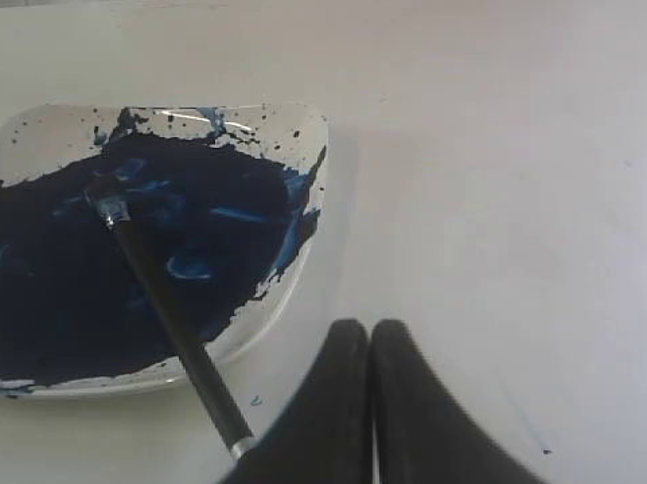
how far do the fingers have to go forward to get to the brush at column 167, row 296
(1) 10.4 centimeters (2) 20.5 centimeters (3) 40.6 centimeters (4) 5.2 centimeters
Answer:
(2)
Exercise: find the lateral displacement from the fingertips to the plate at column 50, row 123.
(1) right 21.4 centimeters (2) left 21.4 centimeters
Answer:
(2)
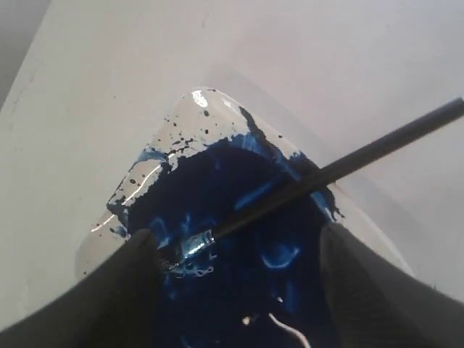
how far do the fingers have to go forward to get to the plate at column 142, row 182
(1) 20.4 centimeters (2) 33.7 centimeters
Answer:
(1)
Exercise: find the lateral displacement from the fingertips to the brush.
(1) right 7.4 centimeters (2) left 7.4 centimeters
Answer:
(1)
